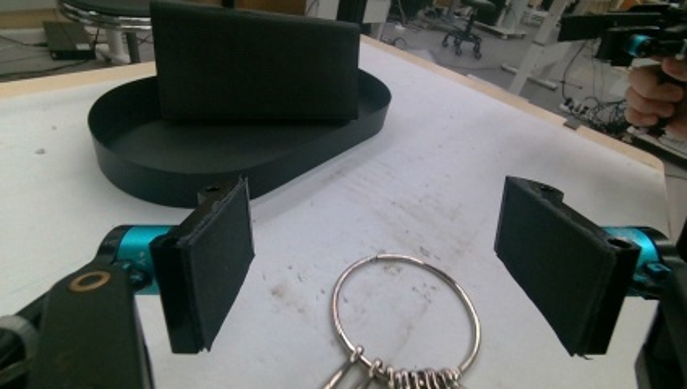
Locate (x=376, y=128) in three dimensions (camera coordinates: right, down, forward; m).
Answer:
(0.036, -0.066, 0.360)

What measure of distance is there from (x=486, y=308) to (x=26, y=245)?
0.873 feet

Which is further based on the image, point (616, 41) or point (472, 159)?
point (472, 159)

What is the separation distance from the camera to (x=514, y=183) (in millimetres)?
97

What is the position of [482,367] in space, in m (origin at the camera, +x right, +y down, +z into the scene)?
(0.074, 0.093, 0.185)

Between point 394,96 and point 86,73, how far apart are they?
1.186 feet

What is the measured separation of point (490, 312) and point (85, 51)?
2090 mm

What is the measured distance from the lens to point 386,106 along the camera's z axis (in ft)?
1.172

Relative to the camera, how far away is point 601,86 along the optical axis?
9.608 feet

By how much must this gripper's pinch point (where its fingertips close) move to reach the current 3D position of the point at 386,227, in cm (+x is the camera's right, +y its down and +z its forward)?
(2.2, 1.9, 14.6)

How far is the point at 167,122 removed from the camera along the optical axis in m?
0.307

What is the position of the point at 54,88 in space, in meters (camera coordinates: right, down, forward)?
(-0.269, -0.098, 0.325)

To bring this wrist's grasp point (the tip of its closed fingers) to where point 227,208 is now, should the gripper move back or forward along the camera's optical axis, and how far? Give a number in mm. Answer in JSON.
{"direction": "back", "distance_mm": 25}

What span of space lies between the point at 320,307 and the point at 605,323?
0.477 feet

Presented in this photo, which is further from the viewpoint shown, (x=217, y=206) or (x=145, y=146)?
(x=145, y=146)

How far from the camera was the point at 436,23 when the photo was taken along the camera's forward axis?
378.5cm

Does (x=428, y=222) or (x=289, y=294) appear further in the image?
(x=428, y=222)

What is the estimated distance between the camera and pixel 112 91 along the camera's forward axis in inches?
10.63

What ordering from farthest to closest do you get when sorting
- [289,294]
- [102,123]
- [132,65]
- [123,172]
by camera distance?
[132,65] → [102,123] → [123,172] → [289,294]

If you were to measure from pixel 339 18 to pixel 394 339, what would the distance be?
1.399 m

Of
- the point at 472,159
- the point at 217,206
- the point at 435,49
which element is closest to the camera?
the point at 217,206

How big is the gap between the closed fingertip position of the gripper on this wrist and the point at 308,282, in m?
0.108

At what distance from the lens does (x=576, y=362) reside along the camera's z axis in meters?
0.199

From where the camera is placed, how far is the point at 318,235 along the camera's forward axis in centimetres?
23.7

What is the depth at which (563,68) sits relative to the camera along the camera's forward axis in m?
3.026

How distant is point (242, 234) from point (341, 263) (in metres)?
0.134

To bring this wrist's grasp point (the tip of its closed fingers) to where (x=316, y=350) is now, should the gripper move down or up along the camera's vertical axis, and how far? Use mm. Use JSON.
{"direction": "down", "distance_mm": 72}
